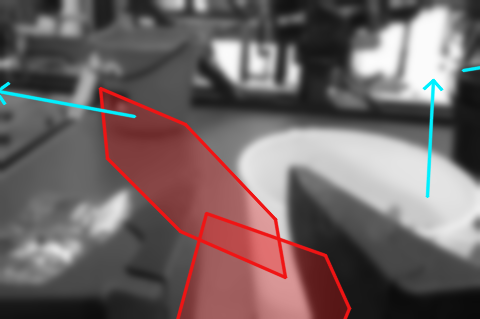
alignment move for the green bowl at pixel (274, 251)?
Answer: 0.024 metres right and 0.108 metres down.
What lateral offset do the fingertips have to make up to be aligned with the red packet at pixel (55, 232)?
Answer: 0.145 metres left.
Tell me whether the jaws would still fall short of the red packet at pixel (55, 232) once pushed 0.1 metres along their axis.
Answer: Yes.
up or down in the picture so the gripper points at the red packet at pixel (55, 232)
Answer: Down.
